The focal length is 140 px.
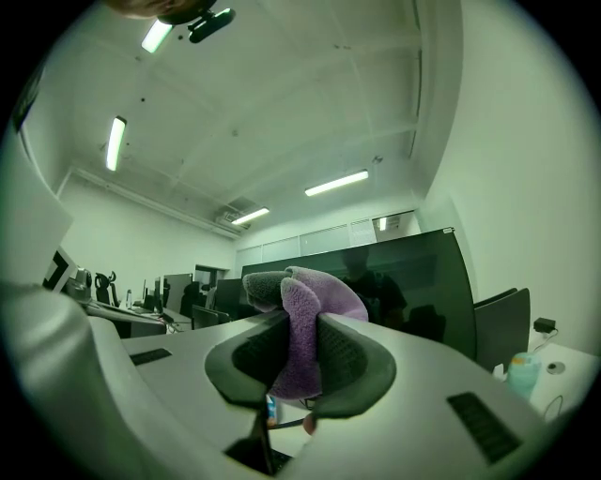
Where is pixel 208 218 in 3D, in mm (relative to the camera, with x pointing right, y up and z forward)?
(-2959, 744, 3804)

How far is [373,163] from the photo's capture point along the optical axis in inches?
82.73

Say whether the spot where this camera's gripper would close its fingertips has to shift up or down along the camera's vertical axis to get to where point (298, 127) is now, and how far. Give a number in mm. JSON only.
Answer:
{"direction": "up", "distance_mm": 2100}

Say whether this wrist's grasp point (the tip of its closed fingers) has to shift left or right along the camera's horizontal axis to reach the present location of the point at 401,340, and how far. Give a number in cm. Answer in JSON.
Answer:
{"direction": "right", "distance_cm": 5.3}

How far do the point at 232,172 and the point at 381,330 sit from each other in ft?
12.282

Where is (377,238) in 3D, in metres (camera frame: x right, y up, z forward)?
(1.649, 0.109, 3.046)

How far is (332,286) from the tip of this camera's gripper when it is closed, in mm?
34

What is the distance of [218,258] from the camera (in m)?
4.178

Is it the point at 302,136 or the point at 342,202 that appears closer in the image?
the point at 302,136

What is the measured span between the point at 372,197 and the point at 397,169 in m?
0.942

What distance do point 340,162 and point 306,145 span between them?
32.20 inches

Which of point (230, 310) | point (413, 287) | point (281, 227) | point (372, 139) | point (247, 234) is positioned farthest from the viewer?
point (247, 234)

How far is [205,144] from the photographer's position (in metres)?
2.036

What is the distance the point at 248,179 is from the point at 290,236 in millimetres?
1797

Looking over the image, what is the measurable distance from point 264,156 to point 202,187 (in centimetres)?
194.1

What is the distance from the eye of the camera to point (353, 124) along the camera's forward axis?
6.641ft

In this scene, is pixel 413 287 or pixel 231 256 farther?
pixel 231 256

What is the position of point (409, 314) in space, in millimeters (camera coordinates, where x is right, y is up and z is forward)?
(209, -143, 231)

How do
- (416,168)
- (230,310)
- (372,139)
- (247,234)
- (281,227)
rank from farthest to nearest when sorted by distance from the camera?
(247,234) > (281,227) > (416,168) > (372,139) > (230,310)

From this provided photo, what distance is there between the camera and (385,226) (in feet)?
9.733

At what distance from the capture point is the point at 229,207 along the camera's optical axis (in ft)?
12.976

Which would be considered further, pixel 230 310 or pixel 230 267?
pixel 230 267

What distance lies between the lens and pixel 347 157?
8.802ft

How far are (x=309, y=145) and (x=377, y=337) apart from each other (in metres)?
3.156

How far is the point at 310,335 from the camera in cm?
9.1

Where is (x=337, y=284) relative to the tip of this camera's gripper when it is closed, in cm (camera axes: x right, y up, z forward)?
(3.3, 1.9, 0.6)

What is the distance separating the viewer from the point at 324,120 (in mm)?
1990
